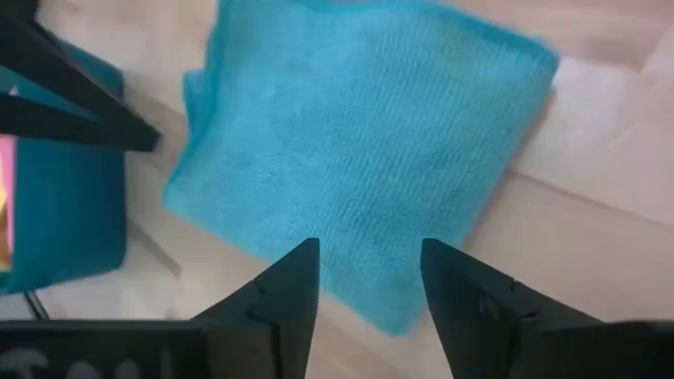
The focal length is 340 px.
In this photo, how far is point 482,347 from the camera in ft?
0.231

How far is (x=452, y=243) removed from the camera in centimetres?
13.5

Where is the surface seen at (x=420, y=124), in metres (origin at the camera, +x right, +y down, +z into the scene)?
(0.034, -0.027, 0.139)

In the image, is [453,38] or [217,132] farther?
[217,132]

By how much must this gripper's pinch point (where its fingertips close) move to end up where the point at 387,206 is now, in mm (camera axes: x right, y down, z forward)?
(10, -12, 36)

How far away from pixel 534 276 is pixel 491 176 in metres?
0.039

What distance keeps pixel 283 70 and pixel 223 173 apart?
0.067 m

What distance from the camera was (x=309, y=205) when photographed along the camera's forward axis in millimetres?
168

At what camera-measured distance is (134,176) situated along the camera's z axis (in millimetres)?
265

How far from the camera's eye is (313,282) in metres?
0.089

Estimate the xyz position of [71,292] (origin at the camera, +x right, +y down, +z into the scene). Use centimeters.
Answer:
(-24.2, 9.2, 30.7)

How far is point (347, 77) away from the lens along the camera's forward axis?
6.16 inches

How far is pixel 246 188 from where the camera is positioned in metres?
0.189

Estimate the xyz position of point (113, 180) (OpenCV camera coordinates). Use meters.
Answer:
(-0.171, -0.008, 0.259)

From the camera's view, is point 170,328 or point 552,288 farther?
point 552,288

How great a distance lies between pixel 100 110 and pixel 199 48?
5.30 inches

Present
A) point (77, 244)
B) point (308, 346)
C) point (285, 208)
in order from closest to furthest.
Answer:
point (308, 346) → point (285, 208) → point (77, 244)

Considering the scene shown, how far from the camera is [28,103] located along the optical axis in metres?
0.107

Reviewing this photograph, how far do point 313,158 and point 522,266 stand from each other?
3.96 inches

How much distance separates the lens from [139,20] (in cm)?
27.8

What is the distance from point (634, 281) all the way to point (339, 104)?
0.127 meters

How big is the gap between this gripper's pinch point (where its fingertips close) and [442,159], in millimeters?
51

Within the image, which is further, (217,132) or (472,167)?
(217,132)

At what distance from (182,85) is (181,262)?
0.403 feet

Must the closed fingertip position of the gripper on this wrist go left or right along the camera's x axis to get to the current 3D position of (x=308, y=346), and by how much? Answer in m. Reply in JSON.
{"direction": "left", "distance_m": 0.018}

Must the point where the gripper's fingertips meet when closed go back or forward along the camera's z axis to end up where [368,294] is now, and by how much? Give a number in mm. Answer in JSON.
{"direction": "forward", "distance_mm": 42}

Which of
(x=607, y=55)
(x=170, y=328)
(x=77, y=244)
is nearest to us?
(x=170, y=328)
